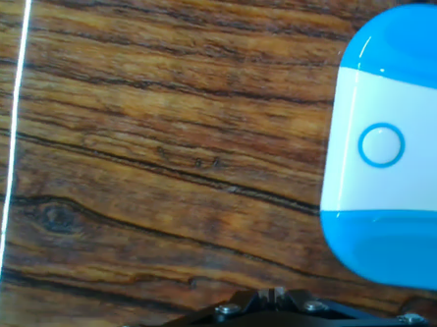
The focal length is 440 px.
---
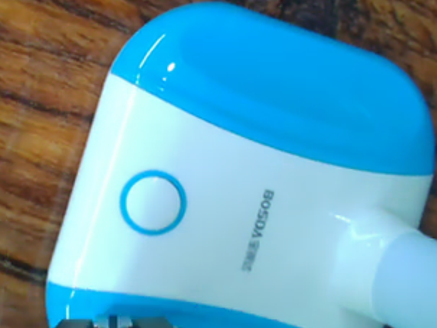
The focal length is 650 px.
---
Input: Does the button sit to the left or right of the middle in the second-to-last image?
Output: Right.
